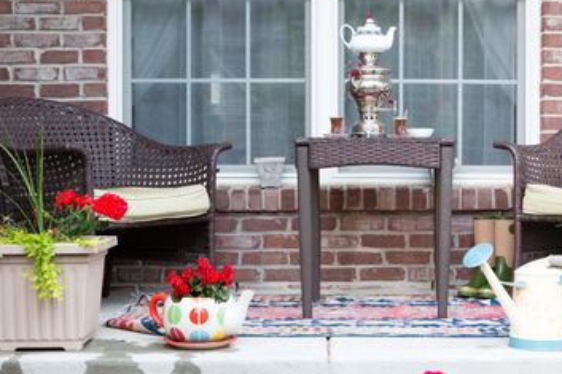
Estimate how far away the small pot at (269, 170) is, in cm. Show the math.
Edge pixels: (254, 162), (285, 162)
Actual span ~ 13.1 cm
Span in pixels = 285 - 254 = 31 px
Focal length ~ 1080 px
Distance from the camera = focal length * actual span / span in pixels = 1080 * 13.1 / 31 = 456.4 cm
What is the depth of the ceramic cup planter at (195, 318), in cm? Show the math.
Edge pixels: (149, 315), (248, 311)
Actual span ~ 26.1 cm
Span in pixels = sqrt((248 - 149)**2 + (315 - 311)**2) = 99 px
Distance from the camera = focal length * actual span / span in pixels = 1080 * 26.1 / 99 = 284.7 cm
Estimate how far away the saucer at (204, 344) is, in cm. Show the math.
Edge pixels: (164, 342), (234, 342)
Actual span ~ 18.6 cm
Span in pixels = 234 - 164 = 70 px
Distance from the camera = focal length * actual span / span in pixels = 1080 * 18.6 / 70 = 287.0 cm
